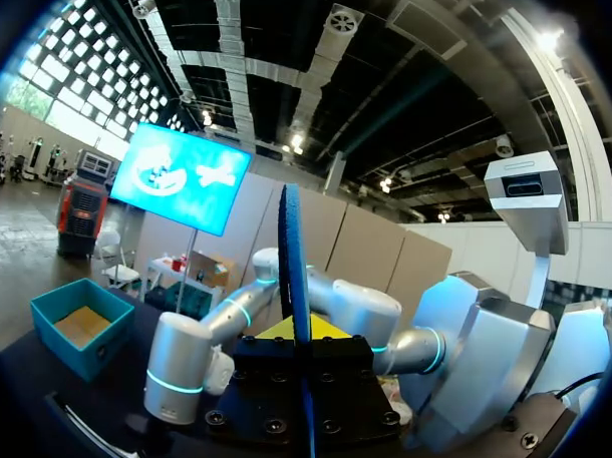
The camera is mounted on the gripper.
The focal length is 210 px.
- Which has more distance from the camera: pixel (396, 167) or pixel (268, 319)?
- pixel (396, 167)
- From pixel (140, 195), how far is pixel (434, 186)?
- 8.76 m
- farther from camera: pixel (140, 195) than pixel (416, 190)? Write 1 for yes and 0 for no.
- 0
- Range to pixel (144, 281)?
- 1.57 m
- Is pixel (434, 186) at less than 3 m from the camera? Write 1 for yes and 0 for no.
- 0
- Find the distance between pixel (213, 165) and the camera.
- 1.40 m
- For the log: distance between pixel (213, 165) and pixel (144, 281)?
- 1.31 m
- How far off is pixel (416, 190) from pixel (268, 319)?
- 7.85 m
